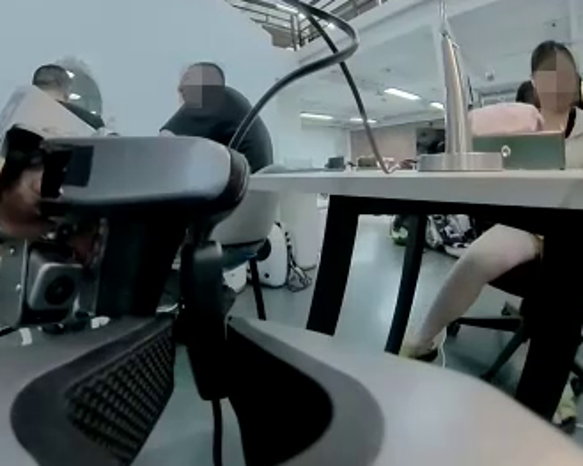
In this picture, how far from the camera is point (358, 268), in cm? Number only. 217.4
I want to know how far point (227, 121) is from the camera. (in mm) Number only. 819
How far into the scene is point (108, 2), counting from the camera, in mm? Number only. 1135
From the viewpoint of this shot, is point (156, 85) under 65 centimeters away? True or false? False.
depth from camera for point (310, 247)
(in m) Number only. 2.103
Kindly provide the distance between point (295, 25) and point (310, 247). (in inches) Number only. 165.6
